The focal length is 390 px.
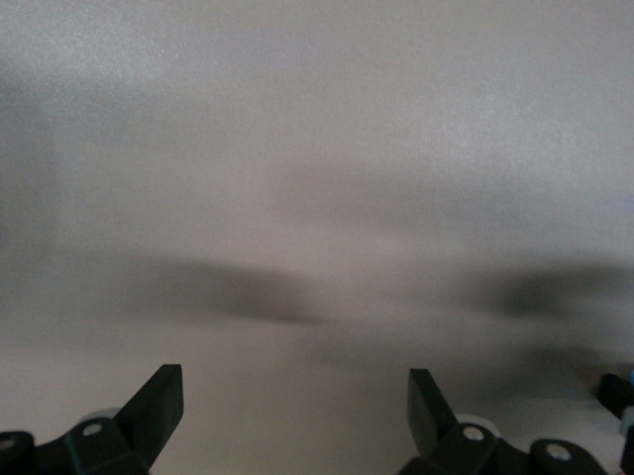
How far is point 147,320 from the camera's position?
217 mm

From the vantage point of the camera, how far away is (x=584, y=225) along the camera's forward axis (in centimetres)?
22.0

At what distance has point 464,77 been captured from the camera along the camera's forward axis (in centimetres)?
19.3

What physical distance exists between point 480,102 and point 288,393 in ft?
0.653

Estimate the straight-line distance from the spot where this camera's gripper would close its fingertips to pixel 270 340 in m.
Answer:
0.065

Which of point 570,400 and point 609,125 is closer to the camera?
point 609,125

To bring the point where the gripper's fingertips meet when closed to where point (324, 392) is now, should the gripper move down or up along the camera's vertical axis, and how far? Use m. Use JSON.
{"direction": "down", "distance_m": 0.032}

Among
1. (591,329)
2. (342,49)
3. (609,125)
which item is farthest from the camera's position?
(591,329)

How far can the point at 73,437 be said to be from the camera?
0.100 m

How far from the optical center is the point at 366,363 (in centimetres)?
23.5

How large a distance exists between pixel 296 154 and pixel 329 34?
0.059 metres

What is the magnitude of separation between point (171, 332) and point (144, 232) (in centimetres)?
6.0

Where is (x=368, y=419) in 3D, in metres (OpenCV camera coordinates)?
(0.031, 0.115, 0.247)

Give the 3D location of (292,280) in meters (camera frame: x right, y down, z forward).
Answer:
(-0.015, 0.022, 0.216)

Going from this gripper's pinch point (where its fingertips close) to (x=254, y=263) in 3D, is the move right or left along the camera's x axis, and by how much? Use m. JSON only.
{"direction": "left", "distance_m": 0.026}

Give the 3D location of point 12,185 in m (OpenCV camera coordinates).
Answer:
(-0.154, -0.028, 0.191)

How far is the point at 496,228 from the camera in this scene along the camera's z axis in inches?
8.54

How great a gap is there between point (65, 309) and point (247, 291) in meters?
0.101

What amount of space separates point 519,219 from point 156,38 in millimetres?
210

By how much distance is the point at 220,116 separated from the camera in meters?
0.189

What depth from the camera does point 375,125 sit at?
0.196 metres

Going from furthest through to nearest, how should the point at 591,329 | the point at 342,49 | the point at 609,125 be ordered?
1. the point at 591,329
2. the point at 609,125
3. the point at 342,49

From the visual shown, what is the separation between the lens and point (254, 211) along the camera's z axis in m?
0.204

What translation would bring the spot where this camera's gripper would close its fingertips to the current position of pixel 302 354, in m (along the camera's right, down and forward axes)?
(0.000, 0.006, 0.066)

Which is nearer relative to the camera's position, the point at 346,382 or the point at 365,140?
the point at 365,140

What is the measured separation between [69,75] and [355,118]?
0.137 metres

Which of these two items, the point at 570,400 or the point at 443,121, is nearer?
the point at 443,121
